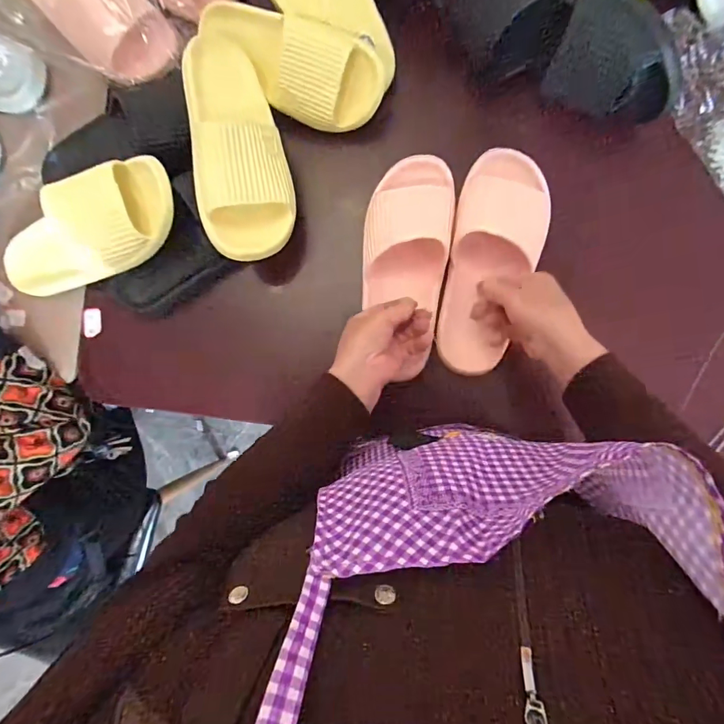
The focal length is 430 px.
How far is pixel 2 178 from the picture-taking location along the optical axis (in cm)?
57.0

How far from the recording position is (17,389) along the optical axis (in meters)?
0.531

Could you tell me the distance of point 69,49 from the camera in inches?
22.00

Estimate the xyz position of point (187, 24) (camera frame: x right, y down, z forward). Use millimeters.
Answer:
(-221, -427, 545)

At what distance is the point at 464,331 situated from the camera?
49.8 centimetres

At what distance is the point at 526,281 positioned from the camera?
1.437 ft

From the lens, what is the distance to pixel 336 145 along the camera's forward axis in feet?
1.824

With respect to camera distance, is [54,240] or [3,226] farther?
[3,226]

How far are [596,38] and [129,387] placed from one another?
69.4 cm

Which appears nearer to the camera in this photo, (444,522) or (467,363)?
(444,522)

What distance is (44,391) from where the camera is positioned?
1.817 ft

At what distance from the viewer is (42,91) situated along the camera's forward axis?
1.860ft

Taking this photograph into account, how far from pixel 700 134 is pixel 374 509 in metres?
0.572

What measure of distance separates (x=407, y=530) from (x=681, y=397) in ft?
1.554

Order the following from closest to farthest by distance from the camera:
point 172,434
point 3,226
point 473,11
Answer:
point 473,11, point 3,226, point 172,434

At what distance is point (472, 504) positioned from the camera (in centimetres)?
23.3

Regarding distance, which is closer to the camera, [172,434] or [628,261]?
[628,261]

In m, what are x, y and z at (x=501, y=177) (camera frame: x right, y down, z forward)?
(0.163, -0.215, 0.503)

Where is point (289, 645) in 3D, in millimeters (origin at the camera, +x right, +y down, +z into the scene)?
(-26, 104, 157)

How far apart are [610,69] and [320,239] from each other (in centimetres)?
39.0

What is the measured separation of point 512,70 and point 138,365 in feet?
1.955

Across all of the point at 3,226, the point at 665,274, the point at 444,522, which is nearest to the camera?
the point at 444,522

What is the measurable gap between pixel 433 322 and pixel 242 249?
238mm
